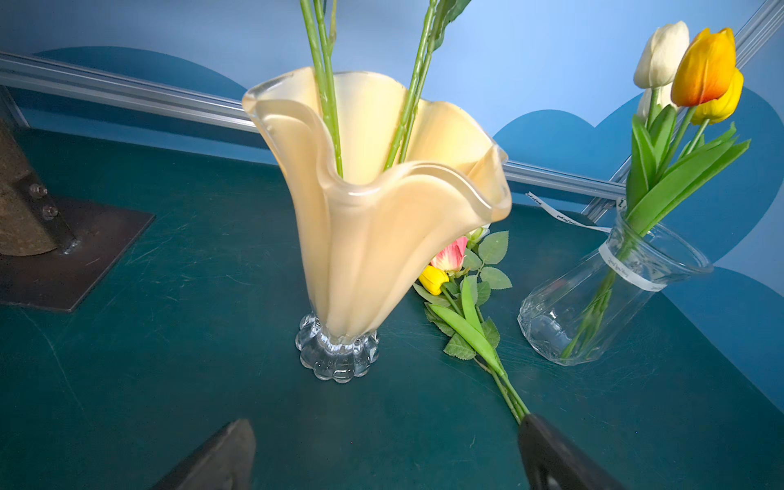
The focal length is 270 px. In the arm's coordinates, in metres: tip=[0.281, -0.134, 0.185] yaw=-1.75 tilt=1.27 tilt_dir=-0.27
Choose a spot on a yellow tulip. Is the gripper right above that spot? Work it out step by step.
Yellow tulip: pixel (703, 77)
Spot straight below the gripper: below the image
Error right in the image ≈ 0.205 m
Error up in the image ≈ 0.196 m
Image right, in the arm's axes = (cos(yaw), sin(yaw)) = (cos(-1.75), sin(-1.75)) = (-0.178, -0.984)
Image up, in the arm's axes = (-sin(yaw), cos(yaw)) = (0.984, -0.178)
Move = error right × image right + error up × image up = 0.205 × (-0.178, -0.984) + 0.196 × (0.984, -0.178) = (0.156, -0.237) m
Target = tip + move = (0.281, -0.134) + (0.156, -0.237) = (0.437, -0.371) m
Length of the move = √(0.156² + (-0.237)²) = 0.284 m
Lined up (within 0.02 m)? 0.284 ≥ 0.02, so no
